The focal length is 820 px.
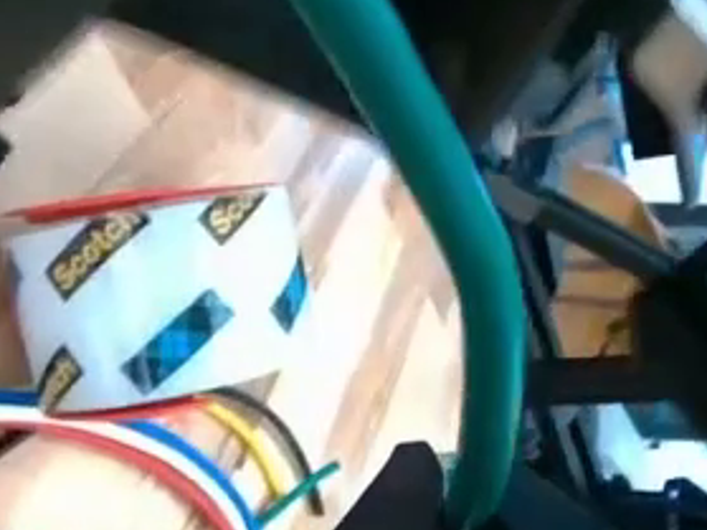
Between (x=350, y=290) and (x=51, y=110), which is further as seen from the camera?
(x=350, y=290)

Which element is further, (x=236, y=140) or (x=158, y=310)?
(x=236, y=140)

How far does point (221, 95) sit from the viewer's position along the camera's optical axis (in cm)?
35.7

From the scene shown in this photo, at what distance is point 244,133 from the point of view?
1.213 feet

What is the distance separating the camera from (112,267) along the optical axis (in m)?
0.198

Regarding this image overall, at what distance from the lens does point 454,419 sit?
56.0 cm

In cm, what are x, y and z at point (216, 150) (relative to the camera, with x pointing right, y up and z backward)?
(-5.8, 4.7, -35.1)

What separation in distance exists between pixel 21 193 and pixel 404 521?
21.8 centimetres

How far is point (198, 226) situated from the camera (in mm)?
201

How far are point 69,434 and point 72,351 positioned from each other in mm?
68

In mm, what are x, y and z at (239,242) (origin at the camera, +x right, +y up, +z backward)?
(-28, 5, -206)

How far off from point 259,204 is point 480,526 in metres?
0.141

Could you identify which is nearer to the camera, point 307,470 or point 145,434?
point 145,434

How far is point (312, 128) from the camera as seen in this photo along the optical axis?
16.71 inches

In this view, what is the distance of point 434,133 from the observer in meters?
0.064

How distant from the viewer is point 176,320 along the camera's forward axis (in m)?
0.201

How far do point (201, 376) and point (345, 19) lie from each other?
0.518ft

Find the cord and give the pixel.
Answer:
[424, 201]
